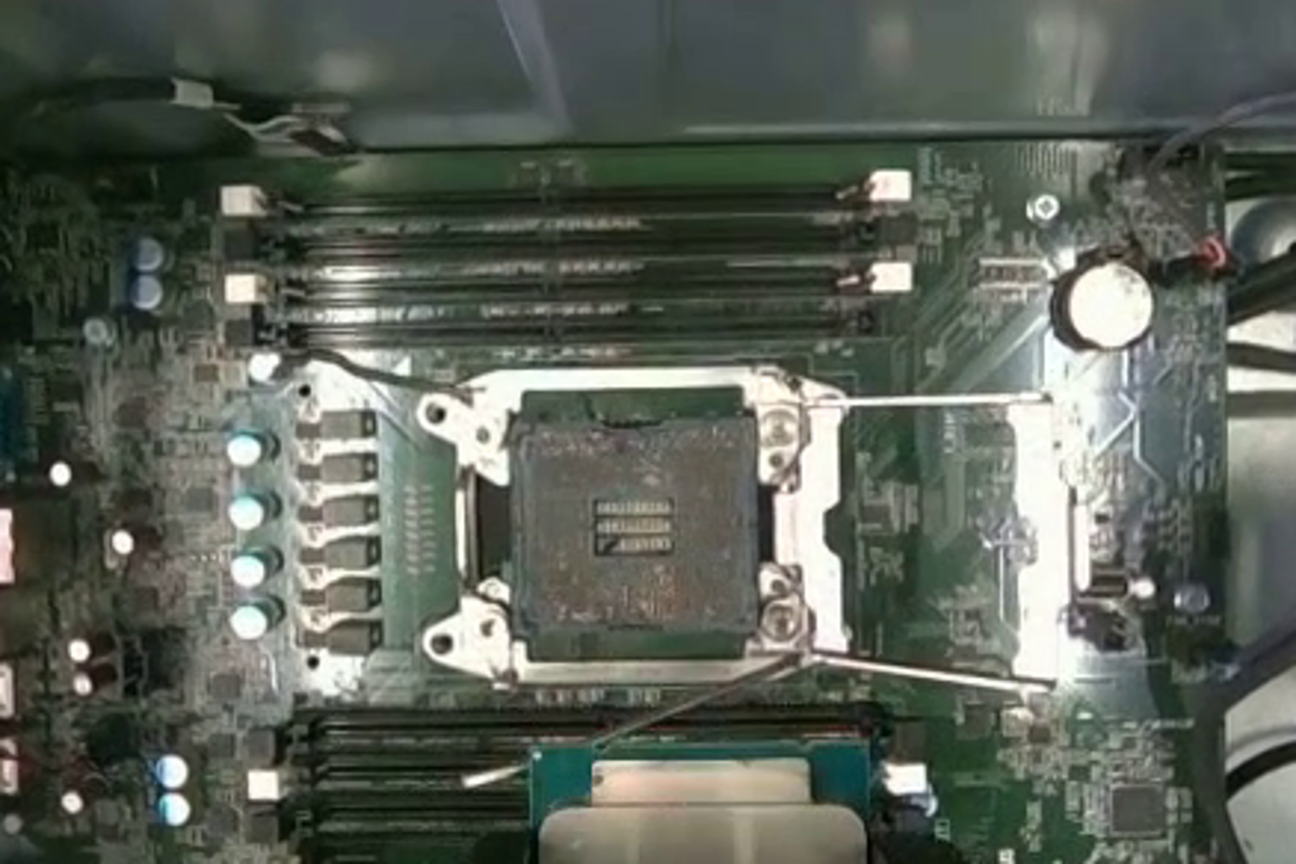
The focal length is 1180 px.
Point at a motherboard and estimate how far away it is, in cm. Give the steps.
Position in the image: (418, 463)
Opposite edges: (22, 572), (1220, 572)
Apparent size = 1220 - 22 = 1198 px
Actual size ≈ 28.4 cm
Distance from the camera = focal length × actual size / apparent size = 1180 × 28.4 / 1198 = 28.0 cm
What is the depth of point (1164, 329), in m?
0.281
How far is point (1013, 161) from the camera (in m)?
0.280
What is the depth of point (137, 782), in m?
0.287
